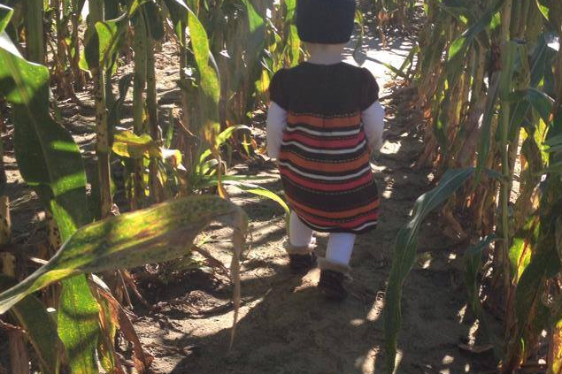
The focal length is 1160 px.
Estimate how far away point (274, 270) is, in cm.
309.3
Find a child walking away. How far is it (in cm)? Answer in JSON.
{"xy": [326, 136], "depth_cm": 284.0}
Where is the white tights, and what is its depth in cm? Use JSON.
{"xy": [334, 241], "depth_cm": 292.0}
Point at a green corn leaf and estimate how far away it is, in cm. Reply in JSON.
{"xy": [407, 256], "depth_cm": 215.7}
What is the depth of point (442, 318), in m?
2.880
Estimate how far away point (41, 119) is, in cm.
197.9
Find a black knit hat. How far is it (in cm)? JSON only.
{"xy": [325, 11], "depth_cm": 275.0}
